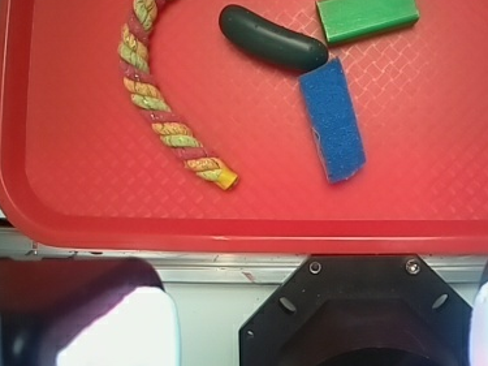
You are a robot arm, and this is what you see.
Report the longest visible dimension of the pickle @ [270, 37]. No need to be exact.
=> Approximately 70 millimetres
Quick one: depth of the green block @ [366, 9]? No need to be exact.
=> Approximately 268 millimetres
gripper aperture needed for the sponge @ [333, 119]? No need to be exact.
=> Approximately 27 millimetres
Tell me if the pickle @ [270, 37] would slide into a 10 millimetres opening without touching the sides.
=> No
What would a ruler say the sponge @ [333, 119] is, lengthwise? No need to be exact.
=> Approximately 69 millimetres
